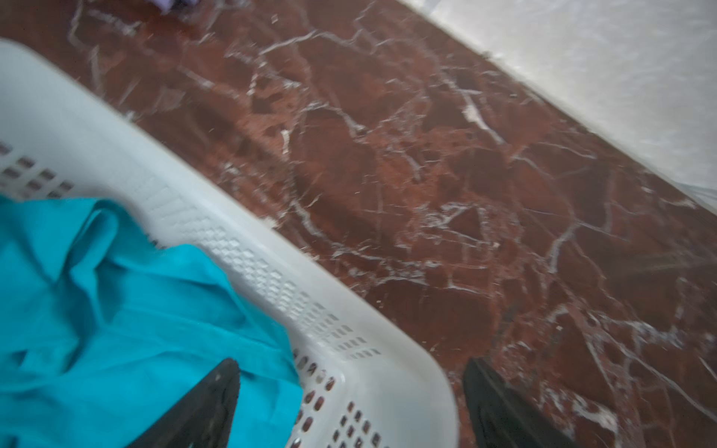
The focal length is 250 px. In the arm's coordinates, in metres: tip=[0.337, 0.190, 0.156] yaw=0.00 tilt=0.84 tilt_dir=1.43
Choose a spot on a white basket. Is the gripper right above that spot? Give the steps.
White basket: pixel (177, 209)
Where the gripper would land: (324, 346)
Gap right in the picture ≈ -0.108 m
Gap up in the picture ≈ 0.086 m
Picture right, in the arm's axes = (cos(yaw), sin(yaw)) = (cos(0.00), sin(0.00)) = (1.000, 0.000)
Picture up, in the arm's axes = (-sin(yaw), cos(yaw)) = (0.000, 1.000)
Move = gap right × picture right + gap up × picture up = -0.108 × (1.000, 0.000) + 0.086 × (0.000, 1.000) = (-0.108, 0.086) m
Goal = tip + move = (0.337, 0.190) + (-0.108, 0.086) = (0.229, 0.276) m
Distance to move = √((-0.108)² + 0.086²) = 0.138 m
Lined up (within 0.02 m)? 0.138 ≥ 0.02, so no
